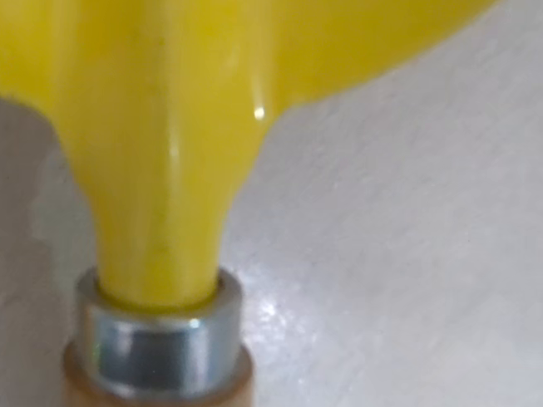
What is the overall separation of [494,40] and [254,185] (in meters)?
0.04

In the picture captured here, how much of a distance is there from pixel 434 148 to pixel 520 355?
0.167 ft

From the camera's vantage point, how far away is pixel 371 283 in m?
0.11

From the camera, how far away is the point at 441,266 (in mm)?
109

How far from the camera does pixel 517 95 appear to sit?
10.2 centimetres

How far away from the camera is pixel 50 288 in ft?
0.28

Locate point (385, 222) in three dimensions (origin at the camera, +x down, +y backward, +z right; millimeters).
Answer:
(4, -102, 18)

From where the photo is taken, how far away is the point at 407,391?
11.8 cm

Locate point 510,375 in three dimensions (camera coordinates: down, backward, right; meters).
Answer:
(0.034, -0.126, 0.048)

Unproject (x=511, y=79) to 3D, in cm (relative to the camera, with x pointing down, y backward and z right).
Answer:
(-1.7, -10.0, 3.6)

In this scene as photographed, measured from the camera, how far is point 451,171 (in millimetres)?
103

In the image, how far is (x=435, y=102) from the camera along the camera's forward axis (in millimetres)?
97

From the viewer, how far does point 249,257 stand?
9.5cm

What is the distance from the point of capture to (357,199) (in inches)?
3.88
